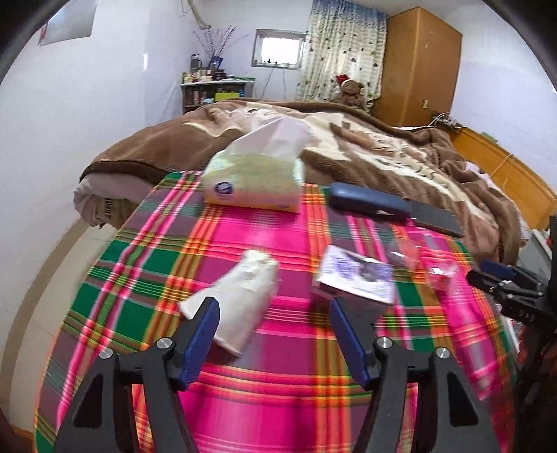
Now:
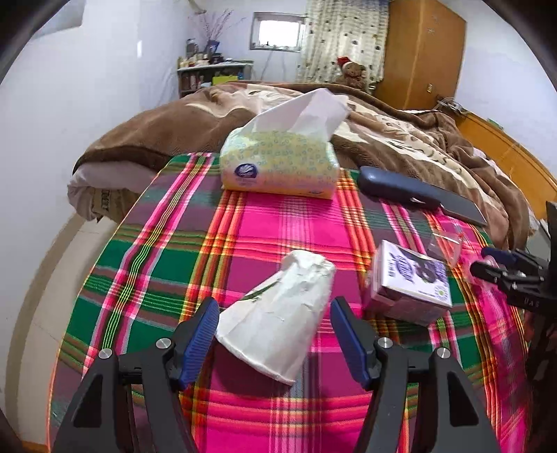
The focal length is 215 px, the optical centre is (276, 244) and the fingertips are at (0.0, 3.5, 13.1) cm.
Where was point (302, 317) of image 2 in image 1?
[244, 300]
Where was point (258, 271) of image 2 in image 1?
[224, 268]
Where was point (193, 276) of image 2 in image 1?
[172, 269]
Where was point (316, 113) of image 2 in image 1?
[285, 138]
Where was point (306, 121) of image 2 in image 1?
[276, 145]
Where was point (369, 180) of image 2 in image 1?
[337, 195]
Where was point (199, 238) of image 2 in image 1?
[181, 241]
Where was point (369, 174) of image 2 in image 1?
[338, 189]
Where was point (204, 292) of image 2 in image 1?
[179, 281]
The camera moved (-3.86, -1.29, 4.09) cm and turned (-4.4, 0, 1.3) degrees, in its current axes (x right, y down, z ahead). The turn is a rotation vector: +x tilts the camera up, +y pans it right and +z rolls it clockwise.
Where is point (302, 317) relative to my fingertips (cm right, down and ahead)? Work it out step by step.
In image 1: (244, 300)
Lens distortion: small
Without the rotation = (244, 300) rotated by (4.4, 0, -1.3) degrees = (246, 283)
Parallax in x = 246 - 302 = -56 px
Pixels from centre = 246 - 276 = -30 px
Depth = (focal length * move right - pixels from centre * move ahead) / parallax = (215 * (-3.86) - (-30) * 4.09) / (-56) = (-829.9 - (-122.7)) / (-56) = -707.2 / (-56) = 12.6 cm
Right of the camera ≈ 1.6 cm
Down from the camera ≈ 4.5 cm
Offset = (right, down, depth) - fingertips = (1.6, 4.5, 12.6) - (0.0, 3.5, 13.1) = (1.6, 1.0, -0.5) cm
Between the fingers? yes
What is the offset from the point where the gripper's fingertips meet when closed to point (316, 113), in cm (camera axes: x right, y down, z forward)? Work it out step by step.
In image 1: (285, 138)
Lens distortion: too large to triangulate
Estimated depth ≈ 20.5 cm
Right of the camera ≈ 4.5 cm
Down from the camera ≈ -14.6 cm
Offset = (right, down, depth) - fingertips = (4.5, -14.6, 20.5) - (0.0, 3.5, 13.1) = (4.5, -18.1, 7.4) cm
Between the fingers? no
